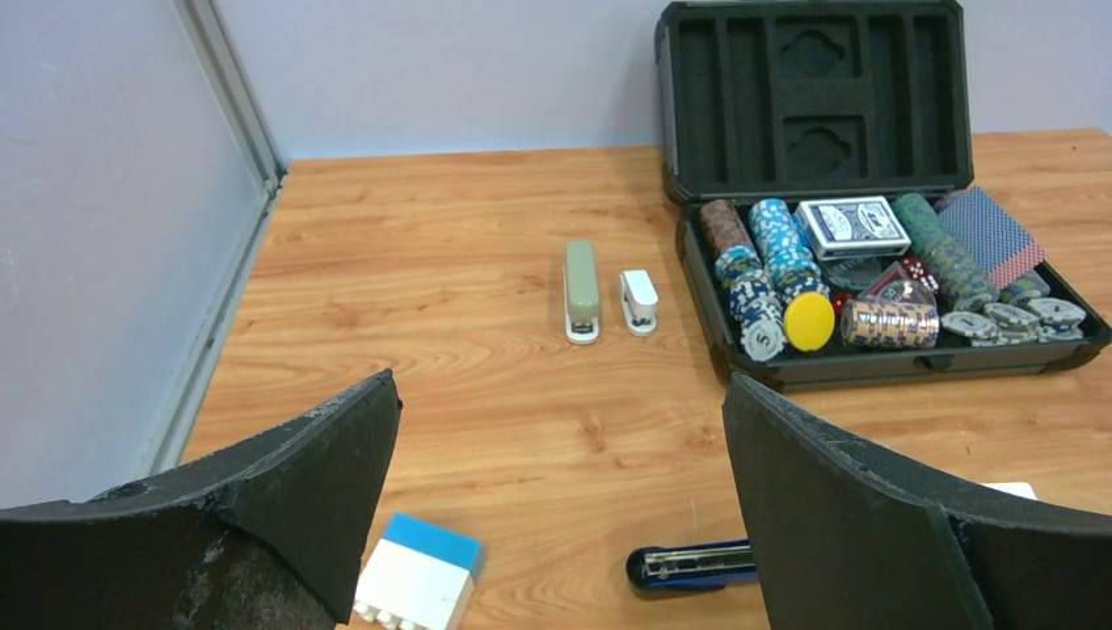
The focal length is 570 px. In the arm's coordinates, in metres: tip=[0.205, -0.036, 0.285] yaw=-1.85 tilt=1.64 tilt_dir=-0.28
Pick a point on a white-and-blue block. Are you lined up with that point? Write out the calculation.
White-and-blue block: pixel (418, 576)
Going straight down, the gripper lands: below the picture
Offset right in the picture ≈ -0.087 m
Offset up in the picture ≈ 0.032 m
Picture right, in the arm's axes = (cos(yaw), sin(yaw)) = (cos(-1.85), sin(-1.85)) = (-0.276, -0.961)
Picture up, in the arm's axes = (-sin(yaw), cos(yaw)) = (0.961, -0.276)
Move = offset right · picture right + offset up · picture up = -0.087 · (-0.276, -0.961) + 0.032 · (0.961, -0.276) = (0.055, 0.075) m
Goal = tip + move = (0.205, -0.036) + (0.055, 0.075) = (0.260, 0.039) m
Distance to move = √(0.055² + 0.075²) = 0.093 m
Lined up (within 0.02 m)? 0.093 ≥ 0.02, so no
